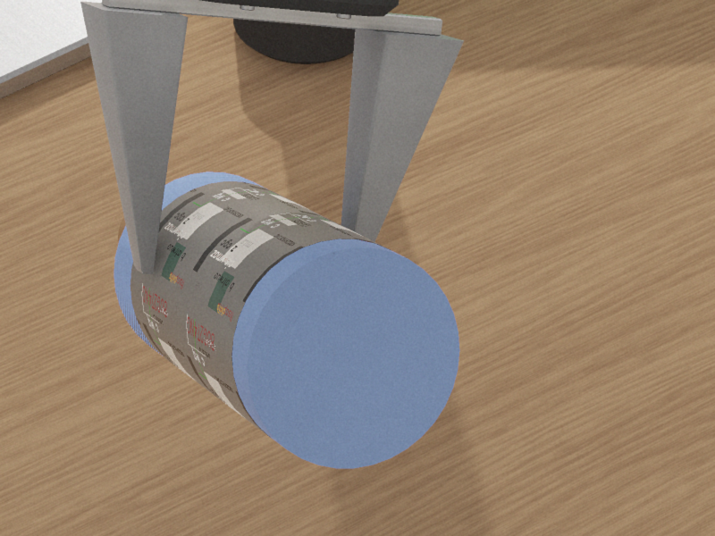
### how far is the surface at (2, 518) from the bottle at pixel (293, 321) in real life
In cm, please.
25.2 centimetres.

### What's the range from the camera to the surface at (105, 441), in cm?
108.2 centimetres.

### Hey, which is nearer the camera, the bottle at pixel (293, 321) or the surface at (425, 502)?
The bottle at pixel (293, 321).

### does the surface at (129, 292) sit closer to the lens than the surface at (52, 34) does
Yes.

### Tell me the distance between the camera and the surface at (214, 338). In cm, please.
86.7 centimetres.

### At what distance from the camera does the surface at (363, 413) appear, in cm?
85.4 centimetres.

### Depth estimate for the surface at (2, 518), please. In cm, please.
104.9 centimetres.

